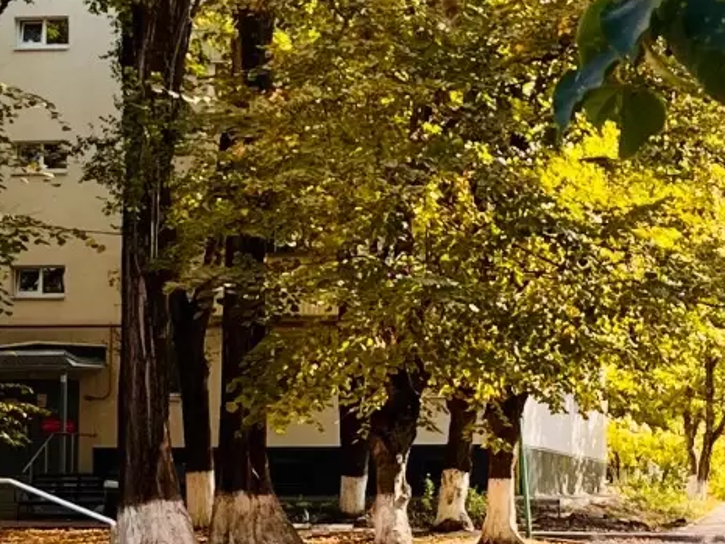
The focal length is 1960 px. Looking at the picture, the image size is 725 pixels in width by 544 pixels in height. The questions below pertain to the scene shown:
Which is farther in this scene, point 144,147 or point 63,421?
point 63,421

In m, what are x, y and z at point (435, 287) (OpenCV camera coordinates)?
(0.81, 0.17, 21.64)

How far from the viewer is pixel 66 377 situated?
47.1 meters

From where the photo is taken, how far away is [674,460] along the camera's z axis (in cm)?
5664

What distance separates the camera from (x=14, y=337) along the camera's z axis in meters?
48.3

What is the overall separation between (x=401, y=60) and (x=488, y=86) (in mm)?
1059

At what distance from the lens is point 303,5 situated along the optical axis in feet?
80.8

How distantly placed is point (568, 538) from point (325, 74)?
2021 cm

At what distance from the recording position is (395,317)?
21966 mm

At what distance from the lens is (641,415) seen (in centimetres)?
2838

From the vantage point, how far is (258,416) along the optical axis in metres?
26.1

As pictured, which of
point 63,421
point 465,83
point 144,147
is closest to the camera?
point 465,83

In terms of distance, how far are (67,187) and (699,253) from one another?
2470 cm

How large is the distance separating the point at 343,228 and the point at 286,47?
4749 mm

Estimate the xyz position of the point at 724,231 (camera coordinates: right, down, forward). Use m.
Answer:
(4.85, -0.56, 26.11)

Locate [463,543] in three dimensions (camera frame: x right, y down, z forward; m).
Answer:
(1.81, 4.87, 35.17)

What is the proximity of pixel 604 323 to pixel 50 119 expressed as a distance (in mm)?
26897

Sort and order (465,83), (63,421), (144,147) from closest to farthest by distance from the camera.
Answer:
(465,83) → (144,147) → (63,421)

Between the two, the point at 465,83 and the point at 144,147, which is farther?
the point at 144,147

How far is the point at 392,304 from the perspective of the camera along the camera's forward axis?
71.8 feet

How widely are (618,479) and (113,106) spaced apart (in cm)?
2333

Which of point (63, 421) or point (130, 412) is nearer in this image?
point (130, 412)

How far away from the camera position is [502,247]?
22430 millimetres
